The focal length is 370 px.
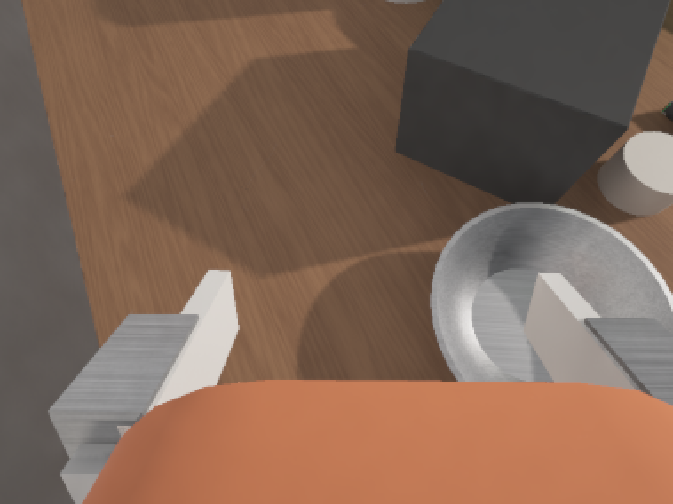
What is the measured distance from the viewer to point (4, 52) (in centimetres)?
64.8

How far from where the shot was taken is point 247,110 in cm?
28.0

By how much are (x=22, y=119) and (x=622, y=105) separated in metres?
0.796

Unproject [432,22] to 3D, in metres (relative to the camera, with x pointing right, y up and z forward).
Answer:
(0.050, 0.120, 0.182)

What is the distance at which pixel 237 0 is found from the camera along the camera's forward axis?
32.7 cm

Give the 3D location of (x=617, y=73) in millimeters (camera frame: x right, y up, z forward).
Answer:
(131, 84, 163)

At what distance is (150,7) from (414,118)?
286 millimetres

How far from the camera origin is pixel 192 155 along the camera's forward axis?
0.268m

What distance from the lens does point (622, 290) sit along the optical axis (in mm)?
196

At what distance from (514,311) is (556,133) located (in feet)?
0.323

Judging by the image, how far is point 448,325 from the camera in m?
0.195

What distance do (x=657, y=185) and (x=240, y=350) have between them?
0.846 feet

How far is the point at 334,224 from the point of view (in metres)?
0.241

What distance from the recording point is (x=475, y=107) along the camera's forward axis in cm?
18.6
